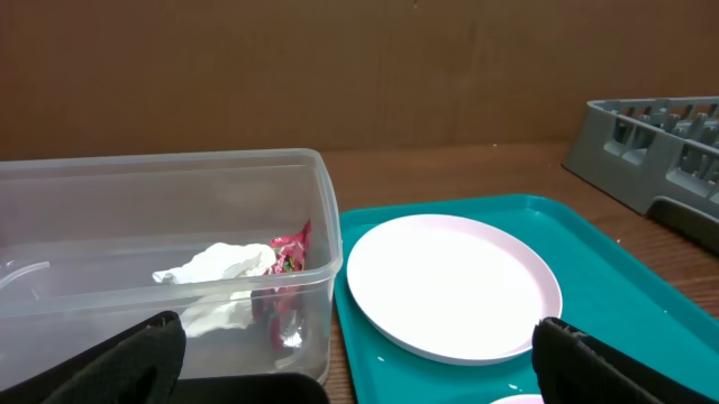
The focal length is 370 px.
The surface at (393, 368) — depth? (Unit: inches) About 10.5 inches.
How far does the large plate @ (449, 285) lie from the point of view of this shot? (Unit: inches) About 13.3 inches.
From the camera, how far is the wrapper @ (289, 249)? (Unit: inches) About 13.3 inches.
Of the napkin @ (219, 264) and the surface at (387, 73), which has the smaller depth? The napkin @ (219, 264).
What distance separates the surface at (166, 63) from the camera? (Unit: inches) About 20.3 inches.
